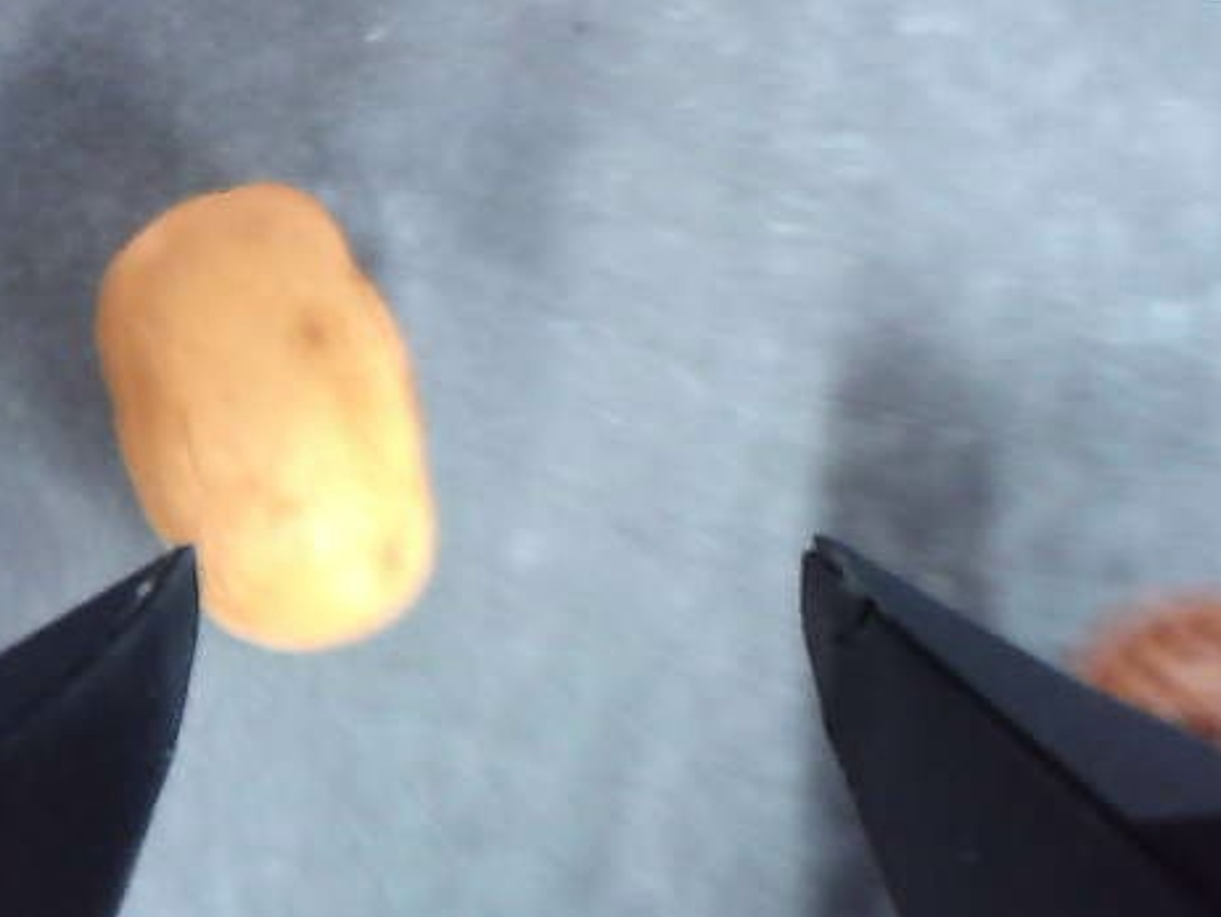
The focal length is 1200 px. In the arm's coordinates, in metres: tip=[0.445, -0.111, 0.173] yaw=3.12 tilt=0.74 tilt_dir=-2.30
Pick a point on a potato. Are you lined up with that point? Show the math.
Potato: pixel (257, 376)
Going straight down, the gripper lands at: (144, 574)
Offset right in the picture ≈ 0.004 m
Offset up in the picture ≈ 0.037 m
Picture right, in the arm's axes = (cos(yaw), sin(yaw)) = (cos(3.12), sin(3.12)) = (-1.000, 0.022)
Picture up, in the arm's axes = (-sin(yaw), cos(yaw)) = (-0.022, -1.000)
Move = offset right × picture right + offset up × picture up = 0.004 × (-1.000, 0.022) + 0.037 × (-0.022, -1.000) = (-0.005, -0.037) m
Goal = tip + move = (0.445, -0.111) + (-0.005, -0.037) = (0.440, -0.148) m
Length of the move = √((-0.005)² + (-0.037)²) = 0.037 m
Lined up (within 0.02 m)? 0.037 ≥ 0.02, so no
